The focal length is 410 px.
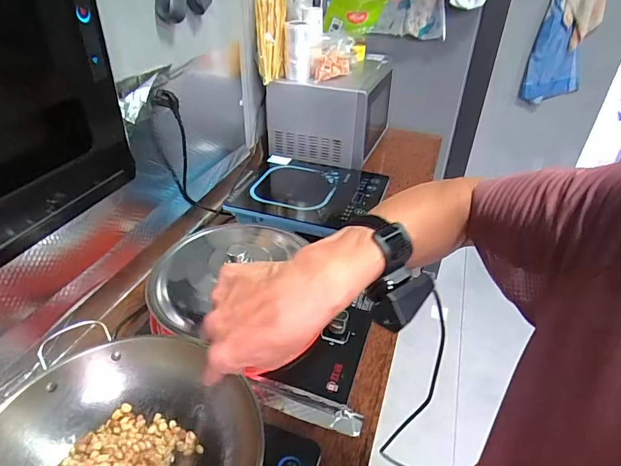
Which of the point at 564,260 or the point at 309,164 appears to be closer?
the point at 564,260

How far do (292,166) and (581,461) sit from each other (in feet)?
3.556

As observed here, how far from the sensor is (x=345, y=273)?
0.316 metres

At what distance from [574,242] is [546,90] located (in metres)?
2.373

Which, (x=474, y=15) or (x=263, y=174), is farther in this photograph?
(x=474, y=15)

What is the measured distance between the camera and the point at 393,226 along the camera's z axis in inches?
14.17

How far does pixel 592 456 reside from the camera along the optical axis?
0.238 m

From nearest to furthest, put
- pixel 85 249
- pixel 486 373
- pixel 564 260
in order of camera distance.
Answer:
1. pixel 564 260
2. pixel 85 249
3. pixel 486 373

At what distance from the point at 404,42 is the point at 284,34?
51.3cm

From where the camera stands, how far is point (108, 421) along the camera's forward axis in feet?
1.943

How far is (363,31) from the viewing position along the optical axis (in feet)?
4.670

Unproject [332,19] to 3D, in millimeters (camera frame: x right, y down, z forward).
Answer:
(73, -703, 1346)

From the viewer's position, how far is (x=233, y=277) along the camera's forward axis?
334mm

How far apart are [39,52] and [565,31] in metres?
2.443

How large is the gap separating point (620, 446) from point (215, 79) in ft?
3.848

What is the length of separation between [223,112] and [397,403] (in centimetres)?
123.4

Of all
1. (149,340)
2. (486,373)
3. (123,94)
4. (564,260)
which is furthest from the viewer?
(486,373)

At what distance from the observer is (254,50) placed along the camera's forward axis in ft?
3.810

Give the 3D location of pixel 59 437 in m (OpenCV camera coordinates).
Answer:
(-0.344, 0.281, 0.553)

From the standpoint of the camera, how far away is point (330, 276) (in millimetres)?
310

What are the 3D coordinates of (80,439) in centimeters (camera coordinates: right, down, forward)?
(-32.1, 28.8, 56.3)

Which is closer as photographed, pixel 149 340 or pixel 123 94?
pixel 149 340

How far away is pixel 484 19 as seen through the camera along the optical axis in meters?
1.393
